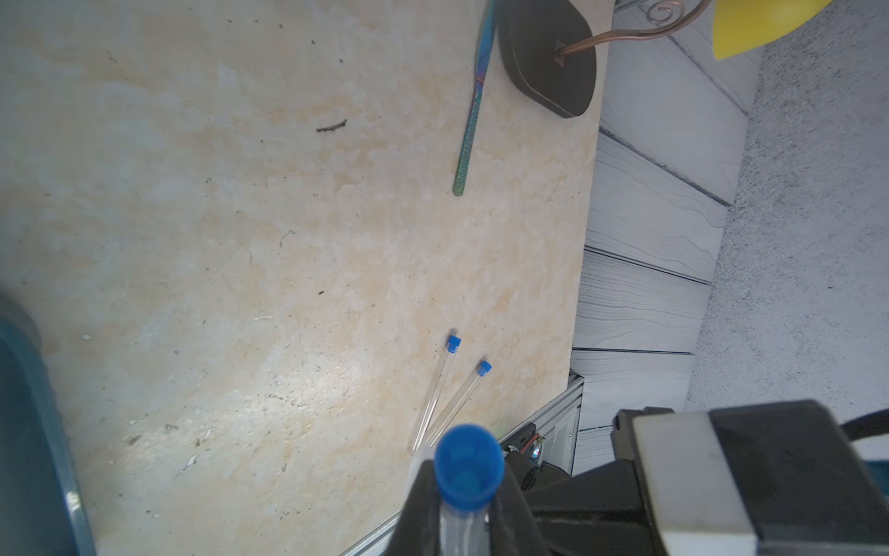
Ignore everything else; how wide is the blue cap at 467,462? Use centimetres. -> Roughly 1.7 centimetres
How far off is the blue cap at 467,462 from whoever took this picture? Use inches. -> Roughly 3.0 inches
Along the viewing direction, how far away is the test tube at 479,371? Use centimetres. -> Roughly 47.9 centimetres
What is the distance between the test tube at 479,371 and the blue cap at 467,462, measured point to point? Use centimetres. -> Roughly 41.2 centimetres
